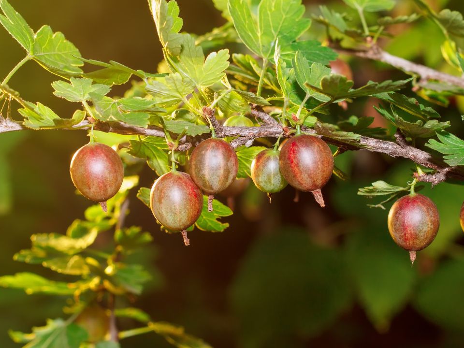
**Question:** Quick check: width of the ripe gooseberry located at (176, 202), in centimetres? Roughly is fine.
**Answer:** 2 centimetres

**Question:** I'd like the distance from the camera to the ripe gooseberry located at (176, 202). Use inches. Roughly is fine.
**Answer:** 10 inches

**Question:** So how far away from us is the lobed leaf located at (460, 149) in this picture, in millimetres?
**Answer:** 265 millimetres

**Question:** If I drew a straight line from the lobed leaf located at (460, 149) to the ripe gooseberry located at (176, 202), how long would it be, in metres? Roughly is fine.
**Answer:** 0.10 metres

